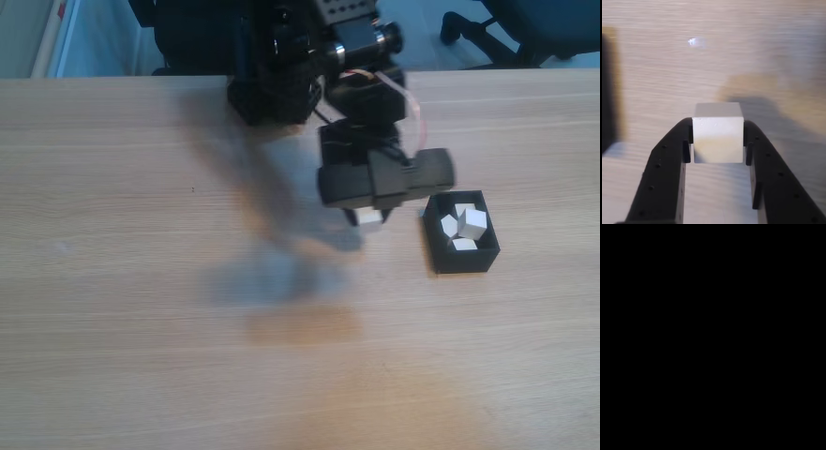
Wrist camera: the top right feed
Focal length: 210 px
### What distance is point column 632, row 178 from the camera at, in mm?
about 193 mm

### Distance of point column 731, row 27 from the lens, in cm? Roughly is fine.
about 16 cm

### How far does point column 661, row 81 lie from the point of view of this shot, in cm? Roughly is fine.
about 17 cm

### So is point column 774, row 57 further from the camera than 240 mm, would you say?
no

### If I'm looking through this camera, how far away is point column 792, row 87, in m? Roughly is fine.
about 0.16 m

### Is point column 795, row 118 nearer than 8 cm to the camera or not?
no

